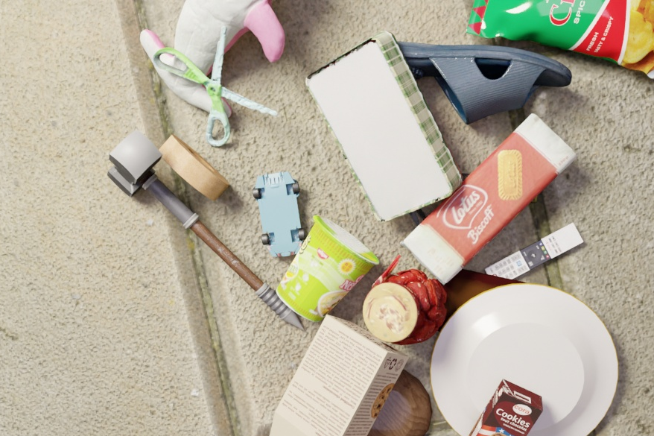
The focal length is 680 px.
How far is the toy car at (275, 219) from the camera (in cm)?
88.7
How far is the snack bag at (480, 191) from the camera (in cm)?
83.6
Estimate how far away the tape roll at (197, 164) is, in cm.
86.1
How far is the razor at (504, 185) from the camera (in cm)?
86.5
